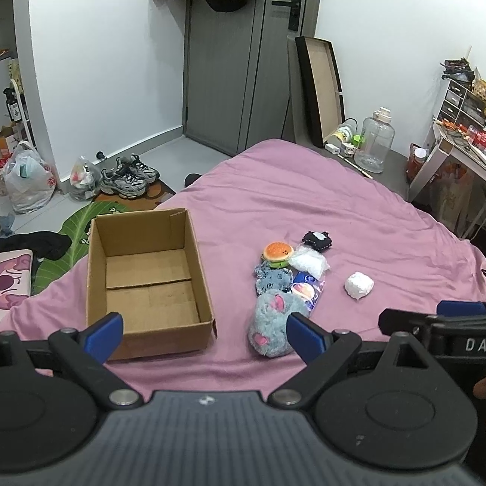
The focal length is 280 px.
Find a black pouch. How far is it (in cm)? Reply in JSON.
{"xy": [317, 239], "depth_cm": 50.1}
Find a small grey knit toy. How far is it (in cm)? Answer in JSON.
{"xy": [274, 279], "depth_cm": 44.0}
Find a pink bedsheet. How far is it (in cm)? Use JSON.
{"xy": [321, 194], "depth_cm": 61.2}
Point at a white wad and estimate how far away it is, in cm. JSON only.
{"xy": [358, 285], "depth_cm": 40.8}
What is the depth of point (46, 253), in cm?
101.1
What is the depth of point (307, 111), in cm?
85.7
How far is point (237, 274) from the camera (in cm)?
46.5
